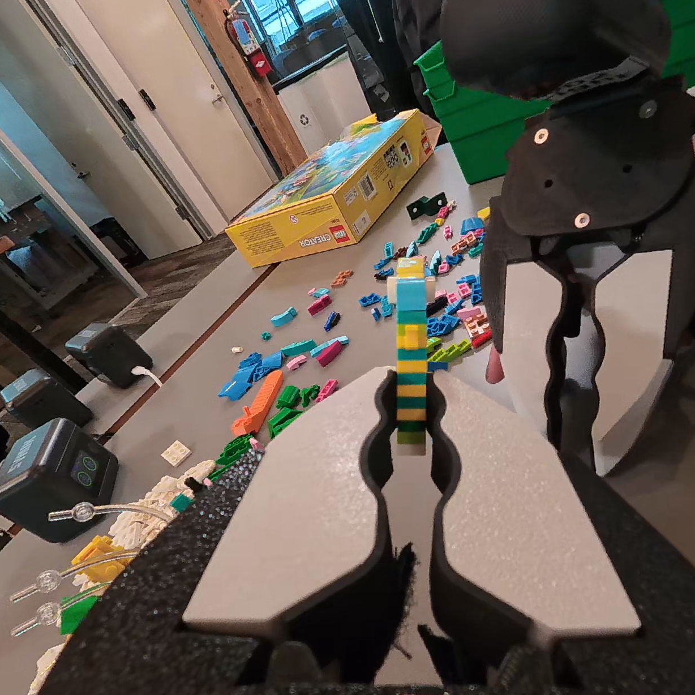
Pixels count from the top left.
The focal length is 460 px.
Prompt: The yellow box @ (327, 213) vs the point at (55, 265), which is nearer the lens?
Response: yellow box @ (327, 213)

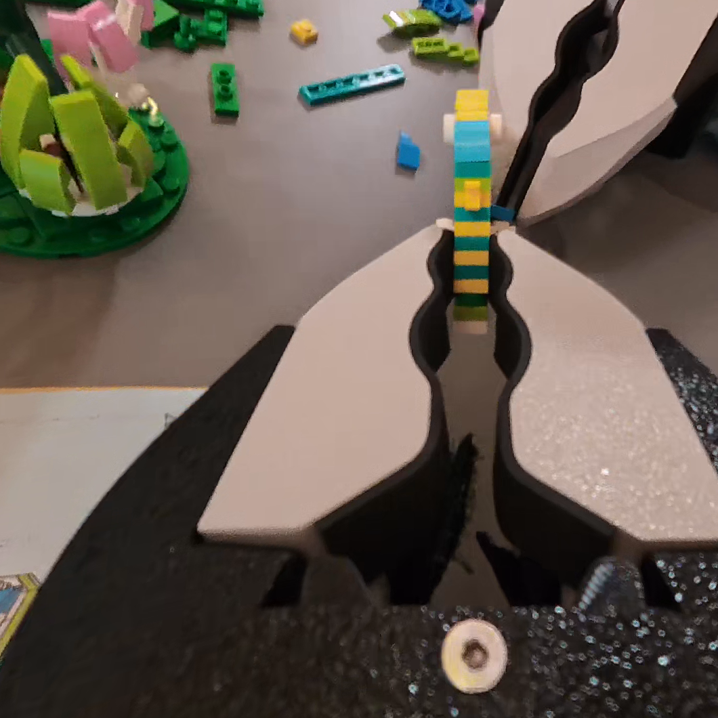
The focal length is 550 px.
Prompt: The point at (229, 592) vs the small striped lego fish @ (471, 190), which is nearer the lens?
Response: point at (229, 592)

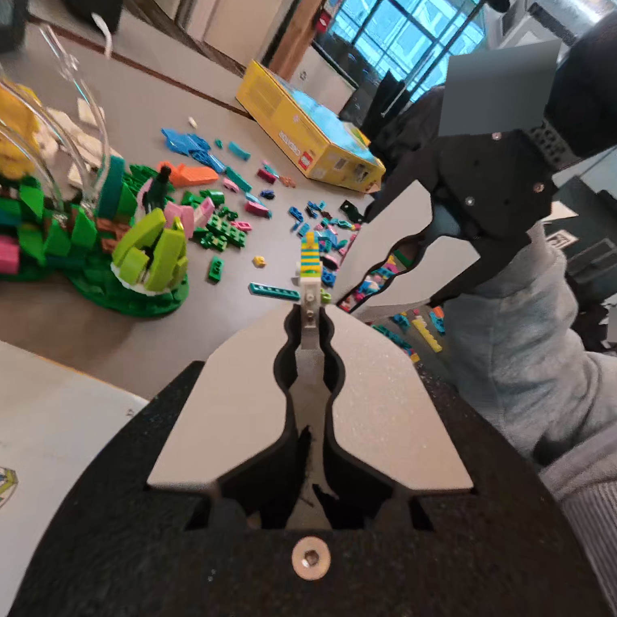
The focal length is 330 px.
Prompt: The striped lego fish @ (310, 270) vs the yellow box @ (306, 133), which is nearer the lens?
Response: striped lego fish

